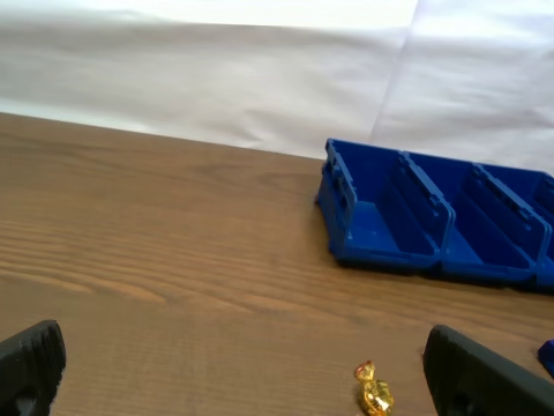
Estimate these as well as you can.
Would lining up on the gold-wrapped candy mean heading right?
yes

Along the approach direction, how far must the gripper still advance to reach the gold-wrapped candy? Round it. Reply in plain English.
Measured along the approach axis, the fingertips are short of the gold-wrapped candy by 11 cm.

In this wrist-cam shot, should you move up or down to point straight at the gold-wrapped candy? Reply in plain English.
Pointing the TCP at the gold-wrapped candy means moving it in the image down.

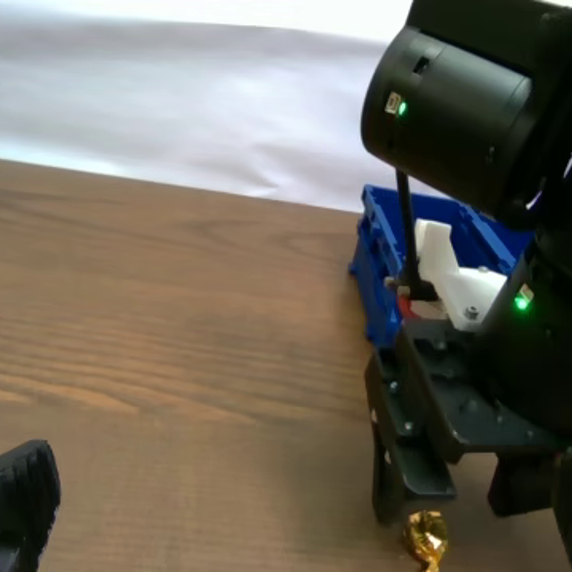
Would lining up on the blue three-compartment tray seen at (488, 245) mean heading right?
yes

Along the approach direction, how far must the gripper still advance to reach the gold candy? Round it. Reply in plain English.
Measured along the approach axis, the fingertips are short of the gold candy by 11 cm.

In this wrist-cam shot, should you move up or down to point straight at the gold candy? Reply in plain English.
Pointing the TCP at the gold candy means moving it in the image down.

